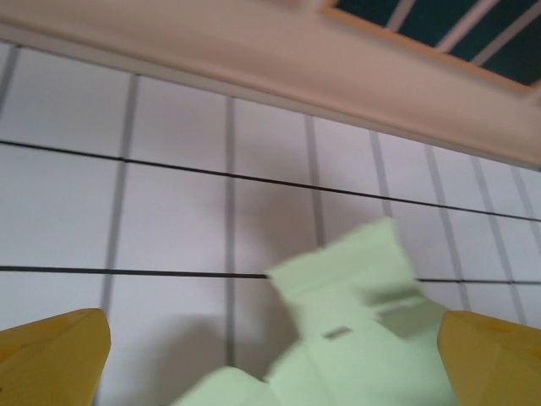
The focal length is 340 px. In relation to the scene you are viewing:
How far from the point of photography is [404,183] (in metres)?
0.436

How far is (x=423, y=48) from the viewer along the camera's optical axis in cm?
36.6

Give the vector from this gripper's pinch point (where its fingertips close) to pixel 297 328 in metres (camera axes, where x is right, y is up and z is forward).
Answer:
(0.025, -0.080, 0.215)

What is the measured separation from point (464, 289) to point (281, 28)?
37.4 centimetres

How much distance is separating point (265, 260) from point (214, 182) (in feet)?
0.298

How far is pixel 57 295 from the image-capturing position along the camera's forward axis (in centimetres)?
24.5

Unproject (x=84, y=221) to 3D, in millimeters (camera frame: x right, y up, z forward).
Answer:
(-149, -13, 270)

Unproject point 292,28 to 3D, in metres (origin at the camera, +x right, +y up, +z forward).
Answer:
(0.024, 0.178, 0.335)

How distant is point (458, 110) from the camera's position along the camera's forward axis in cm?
46.6

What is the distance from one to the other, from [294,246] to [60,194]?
0.213m

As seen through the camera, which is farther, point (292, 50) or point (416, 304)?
point (292, 50)

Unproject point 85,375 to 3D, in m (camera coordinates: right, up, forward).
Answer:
(-0.047, -0.044, 0.084)

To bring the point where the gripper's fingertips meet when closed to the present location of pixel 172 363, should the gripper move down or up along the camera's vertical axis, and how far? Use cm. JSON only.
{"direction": "down", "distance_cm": 8.9}

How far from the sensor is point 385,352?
0.831 ft

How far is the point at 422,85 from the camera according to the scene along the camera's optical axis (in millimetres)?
419

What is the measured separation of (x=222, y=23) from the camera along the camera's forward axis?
1.073 feet

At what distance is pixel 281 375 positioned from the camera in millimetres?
258

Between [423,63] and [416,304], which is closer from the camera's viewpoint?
[416,304]

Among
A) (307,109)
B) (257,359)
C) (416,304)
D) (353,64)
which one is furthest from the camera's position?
(307,109)

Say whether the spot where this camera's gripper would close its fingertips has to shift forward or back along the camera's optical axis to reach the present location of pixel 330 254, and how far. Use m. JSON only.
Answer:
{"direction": "forward", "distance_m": 0.138}

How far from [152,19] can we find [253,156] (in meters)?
0.164

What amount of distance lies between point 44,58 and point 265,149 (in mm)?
224

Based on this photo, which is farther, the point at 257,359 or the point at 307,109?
the point at 307,109

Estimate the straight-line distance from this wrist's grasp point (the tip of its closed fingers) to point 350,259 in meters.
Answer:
0.152

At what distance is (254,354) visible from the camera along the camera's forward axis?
28.6 cm

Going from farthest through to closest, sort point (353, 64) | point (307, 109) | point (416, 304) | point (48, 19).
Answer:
point (307, 109), point (353, 64), point (48, 19), point (416, 304)

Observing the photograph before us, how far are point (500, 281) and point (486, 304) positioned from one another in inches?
2.00
